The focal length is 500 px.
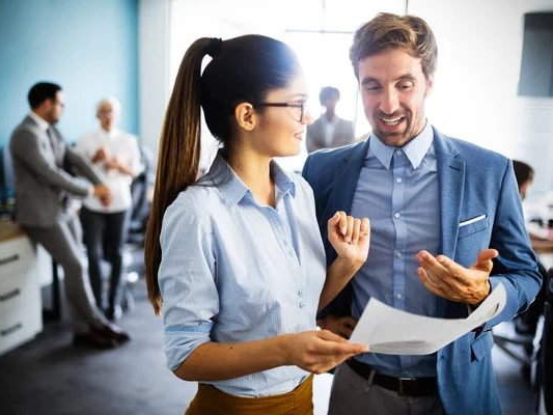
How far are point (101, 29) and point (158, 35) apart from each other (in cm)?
82

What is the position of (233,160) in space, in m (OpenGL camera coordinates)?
(-0.09, 0.10, -1.09)

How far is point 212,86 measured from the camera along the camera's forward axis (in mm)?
1027

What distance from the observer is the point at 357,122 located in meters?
4.83

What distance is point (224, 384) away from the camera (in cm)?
104

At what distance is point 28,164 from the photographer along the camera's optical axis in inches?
118

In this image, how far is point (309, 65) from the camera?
536 cm

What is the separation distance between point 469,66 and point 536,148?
0.99m

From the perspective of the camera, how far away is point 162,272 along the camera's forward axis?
0.95 meters

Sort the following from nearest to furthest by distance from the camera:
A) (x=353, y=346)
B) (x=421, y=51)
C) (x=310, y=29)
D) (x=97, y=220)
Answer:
1. (x=353, y=346)
2. (x=421, y=51)
3. (x=97, y=220)
4. (x=310, y=29)

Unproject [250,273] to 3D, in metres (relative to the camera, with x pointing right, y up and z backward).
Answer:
(-0.05, -0.13, -0.96)

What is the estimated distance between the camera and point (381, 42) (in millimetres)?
1173

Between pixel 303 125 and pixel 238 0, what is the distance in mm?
4956

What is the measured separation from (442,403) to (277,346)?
1.77 ft

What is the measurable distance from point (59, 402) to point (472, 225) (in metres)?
2.37

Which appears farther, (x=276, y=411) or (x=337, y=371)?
(x=337, y=371)

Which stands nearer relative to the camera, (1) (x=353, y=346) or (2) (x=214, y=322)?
(1) (x=353, y=346)

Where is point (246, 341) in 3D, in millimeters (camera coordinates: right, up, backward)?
(-59, -265, -983)

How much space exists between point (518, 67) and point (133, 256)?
4.11m

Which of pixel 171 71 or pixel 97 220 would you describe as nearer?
pixel 97 220

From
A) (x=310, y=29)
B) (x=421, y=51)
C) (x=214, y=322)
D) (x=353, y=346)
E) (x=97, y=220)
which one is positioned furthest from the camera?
(x=310, y=29)

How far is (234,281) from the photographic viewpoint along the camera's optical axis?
0.95 metres

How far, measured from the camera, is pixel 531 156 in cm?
454
